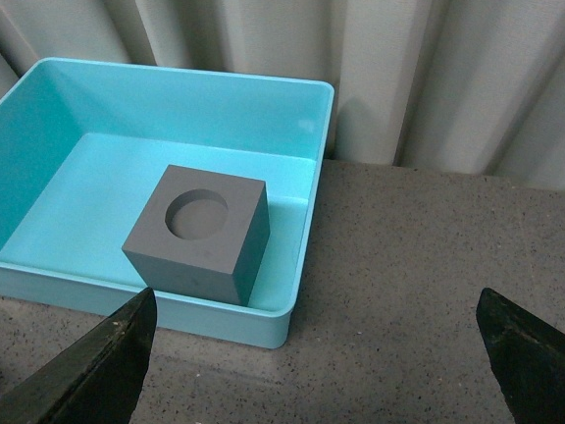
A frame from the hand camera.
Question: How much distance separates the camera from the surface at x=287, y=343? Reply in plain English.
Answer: That's 32.9 centimeters.

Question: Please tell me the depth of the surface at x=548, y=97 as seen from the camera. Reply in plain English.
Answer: Somewhere near 38.6 centimeters.

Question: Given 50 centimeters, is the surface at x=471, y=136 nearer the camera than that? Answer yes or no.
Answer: yes

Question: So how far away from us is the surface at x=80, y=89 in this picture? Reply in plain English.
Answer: Approximately 43.7 centimeters.

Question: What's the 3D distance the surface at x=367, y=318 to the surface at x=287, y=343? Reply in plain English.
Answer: Just about 7.2 centimeters.

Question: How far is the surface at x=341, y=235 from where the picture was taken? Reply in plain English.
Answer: Somewhere near 39.2 centimeters.

